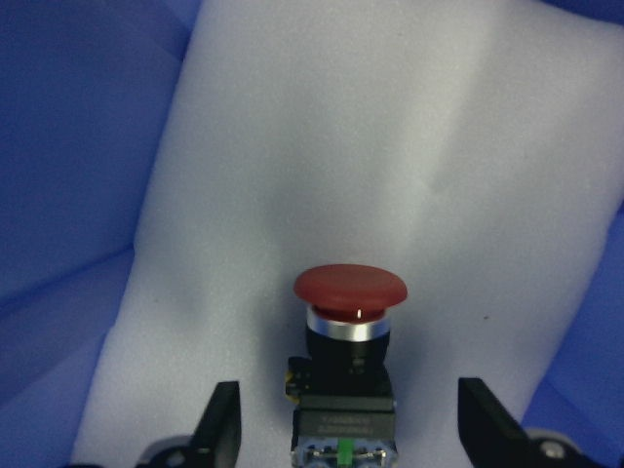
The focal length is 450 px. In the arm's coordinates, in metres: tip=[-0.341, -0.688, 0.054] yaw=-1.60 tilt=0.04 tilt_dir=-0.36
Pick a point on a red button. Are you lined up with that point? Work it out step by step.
Red button: at (351, 289)
Where the gripper would land: (347, 397)
Gap right in the picture ≈ 0.002 m
Gap up in the picture ≈ 0.039 m
Picture right, in the arm's axes = (cos(yaw), sin(yaw)) = (cos(-1.60), sin(-1.60)) = (-0.029, -1.000)
Picture up, in the arm's axes = (-sin(yaw), cos(yaw)) = (1.000, -0.029)
Move = gap right · picture right + gap up · picture up = 0.002 · (-0.029, -1.000) + 0.039 · (1.000, -0.029) = (0.039, -0.003) m
Target = tip + move = (-0.341, -0.688) + (0.039, -0.003) = (-0.302, -0.691) m
Distance to move = √(0.039² + (-0.003)²) = 0.039 m
Lined up (within 0.02 m)? 0.039 ≥ 0.02, so no
